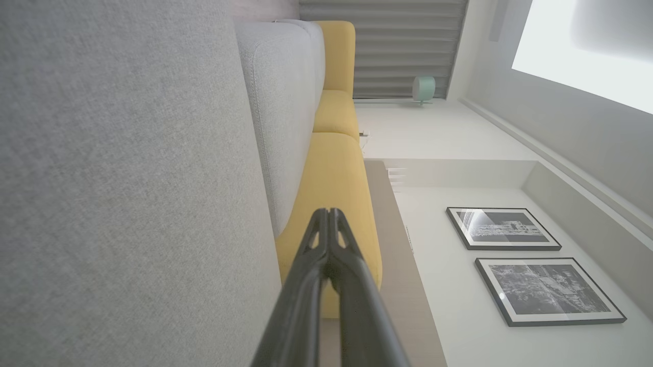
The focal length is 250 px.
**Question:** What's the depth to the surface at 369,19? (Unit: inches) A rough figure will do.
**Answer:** 123 in

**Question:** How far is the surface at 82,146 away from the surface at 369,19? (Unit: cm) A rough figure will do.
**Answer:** 380 cm

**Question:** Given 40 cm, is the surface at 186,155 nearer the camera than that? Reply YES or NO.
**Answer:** YES

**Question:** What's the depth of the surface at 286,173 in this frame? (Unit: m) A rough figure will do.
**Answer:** 0.72 m

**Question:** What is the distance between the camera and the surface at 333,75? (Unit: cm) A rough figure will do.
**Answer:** 265 cm

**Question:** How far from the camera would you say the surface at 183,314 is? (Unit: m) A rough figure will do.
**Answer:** 0.20 m

